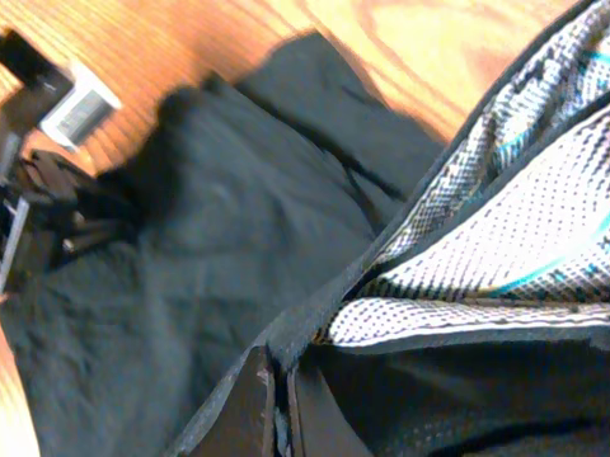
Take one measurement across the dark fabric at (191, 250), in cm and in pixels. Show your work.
Real size ≈ 35.4 cm
Opposite edges: (33, 418), (356, 77)
Apparent size = √((356 − 33)² + (418 − 77)²) = 470 px
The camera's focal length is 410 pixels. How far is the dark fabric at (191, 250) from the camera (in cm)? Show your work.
Depth = focal length × real size ÷ apparent size = 410 × 35.4 ÷ 470 = 30.9 cm
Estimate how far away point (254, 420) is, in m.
0.065
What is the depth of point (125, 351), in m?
0.301
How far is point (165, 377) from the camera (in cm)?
28.7
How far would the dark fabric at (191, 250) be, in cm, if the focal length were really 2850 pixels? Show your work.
Depth = focal length × real size ÷ apparent size = 2850 × 35.4 ÷ 470 = 214.7 cm
